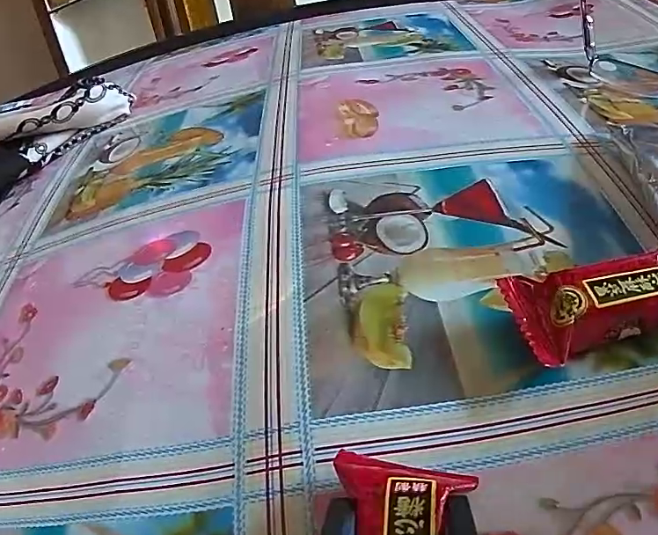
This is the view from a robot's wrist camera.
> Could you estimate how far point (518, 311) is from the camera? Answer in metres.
About 0.149 metres
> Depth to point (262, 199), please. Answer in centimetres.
About 24.2 centimetres
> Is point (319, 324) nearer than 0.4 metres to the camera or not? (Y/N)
Y
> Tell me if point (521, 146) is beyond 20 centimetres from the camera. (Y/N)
Y
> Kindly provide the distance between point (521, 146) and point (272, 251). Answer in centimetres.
About 13.0 centimetres
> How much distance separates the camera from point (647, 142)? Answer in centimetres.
About 20.3 centimetres
